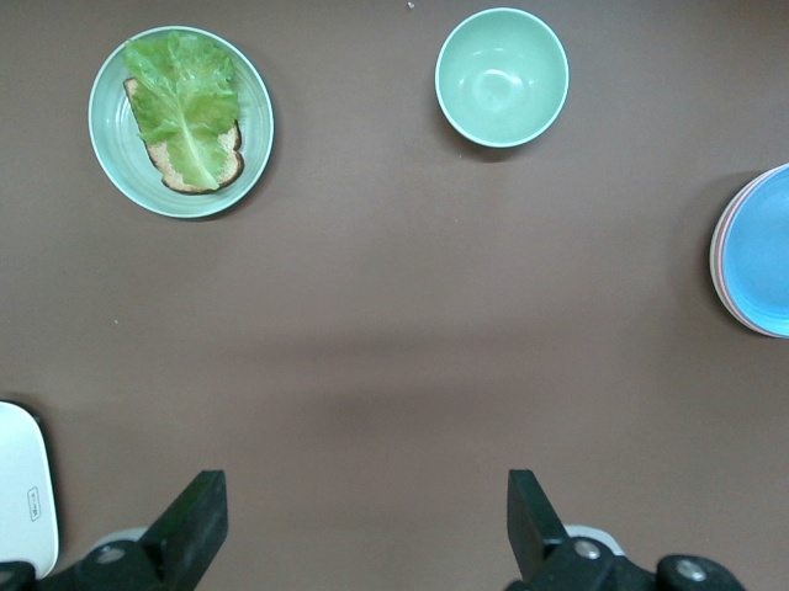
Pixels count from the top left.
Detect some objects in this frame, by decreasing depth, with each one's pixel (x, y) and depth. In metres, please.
- white plastic device: [28, 525], 0.562 m
- blue plate: [755, 267], 0.543 m
- green plate: [121, 154], 0.528 m
- bread slice: [231, 140], 0.521 m
- green bowl: [502, 76], 0.512 m
- green lettuce leaf: [185, 97], 0.496 m

